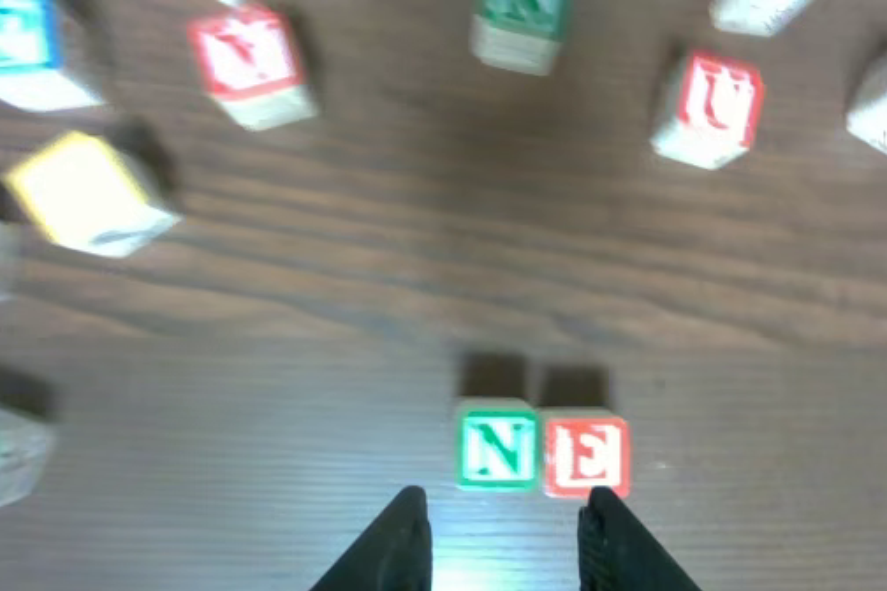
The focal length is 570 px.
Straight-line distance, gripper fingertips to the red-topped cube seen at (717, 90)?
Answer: about 19.6 cm
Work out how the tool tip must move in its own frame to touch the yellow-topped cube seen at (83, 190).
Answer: left by 14.5 cm; up by 2.5 cm; forward by 12.5 cm
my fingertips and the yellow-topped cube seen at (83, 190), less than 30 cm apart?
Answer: yes
